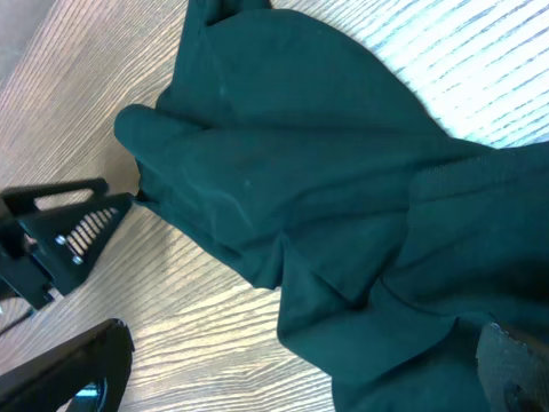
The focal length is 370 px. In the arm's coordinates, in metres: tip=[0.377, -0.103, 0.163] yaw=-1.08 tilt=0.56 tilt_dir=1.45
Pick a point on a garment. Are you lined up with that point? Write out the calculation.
Garment: pixel (423, 235)
Spot straight below the gripper: (414, 239)
Offset right in the image: about 0.005 m
Offset up in the image: about 0.003 m
Image right, in the arm's axes = (cos(yaw), sin(yaw)) = (cos(-1.08), sin(-1.08)) = (0.471, -0.882)
Image up, in the arm's axes = (-sin(yaw), cos(yaw)) = (0.882, 0.471)
Move = offset right * image right + offset up * image up = 0.005 * (0.471, -0.882) + 0.003 * (0.882, 0.471) = (0.005, -0.003) m
Goal = tip + move = (0.377, -0.103) + (0.005, -0.003) = (0.382, -0.106) m
Distance to move = sqrt(0.005^2 + (-0.003)^2) = 0.006 m
Lined up (within 0.02 m)? 0.006 < 0.02, so yes
